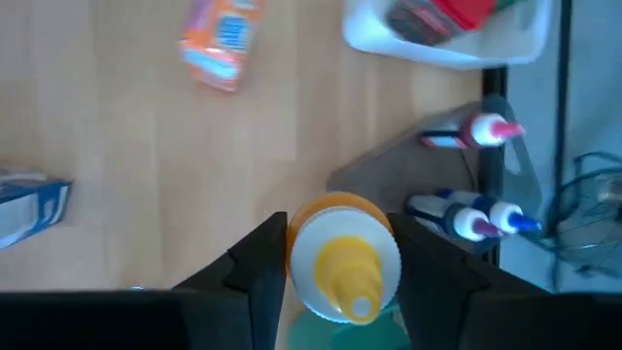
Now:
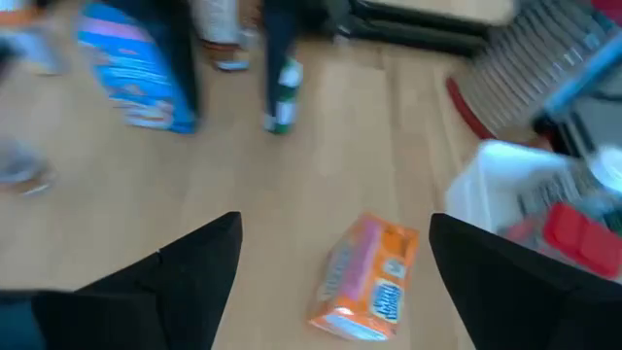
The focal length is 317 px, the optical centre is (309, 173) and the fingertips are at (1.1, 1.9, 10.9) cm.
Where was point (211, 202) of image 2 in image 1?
out of view
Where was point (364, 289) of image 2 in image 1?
[209, 21]
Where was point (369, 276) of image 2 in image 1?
[213, 8]
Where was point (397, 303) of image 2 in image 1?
[241, 35]
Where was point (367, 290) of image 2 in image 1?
[211, 22]
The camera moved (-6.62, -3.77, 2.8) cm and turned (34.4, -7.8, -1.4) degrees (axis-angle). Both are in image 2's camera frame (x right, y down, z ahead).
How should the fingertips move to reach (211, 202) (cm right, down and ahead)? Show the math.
In image 1: out of view, so can't triangulate
Depth by eye ≈ 33.3 cm
Right of the camera = (x − centre x) × depth / focal length = (211 − 309) × 33.3 / 317 = -10.3 cm
Down from the camera = (y − centre y) × depth / focal length = (202 − 173) × 33.3 / 317 = 3.0 cm
Offset = (right, down, depth) − fingertips = (-10.3, 3.0, 33.3) − (1.1, 1.9, 10.9) = (-11.4, 1.1, 22.4) cm
Would closing now pinch that exact spot? no
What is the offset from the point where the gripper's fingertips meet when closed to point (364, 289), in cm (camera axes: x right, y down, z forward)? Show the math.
In image 1: (209, 21)
Lens distortion: small
With the camera's turn undone = (209, 21) rotated by (-34.4, 7.8, 1.4) degrees = (263, 222)
Parallax in x = 263 − 364 = -101 px
Pixels from centre = 263 − 309 = -46 px
Depth = (focal length × move right − pixels from centre × move ahead) / parallax = (317 × (-6.62) − (-46) × 2.8) / (-101) = (-2098.54 − (-128.8)) / (-101) = -1969.74 / (-101) = 19.5 cm
Right of the camera = (x − centre x) × depth / focal length = (364 − 309) × 19.5 / 317 = 3.4 cm
Down from the camera = (y − centre y) × depth / focal length = (289 − 173) × 19.5 / 317 = 7.1 cm
Offset = (right, down, depth) − fingertips = (3.4, 7.1, 19.5) − (1.1, 1.9, 10.9) = (2.3, 5.2, 8.6) cm
Would closing now pinch that exact spot? no
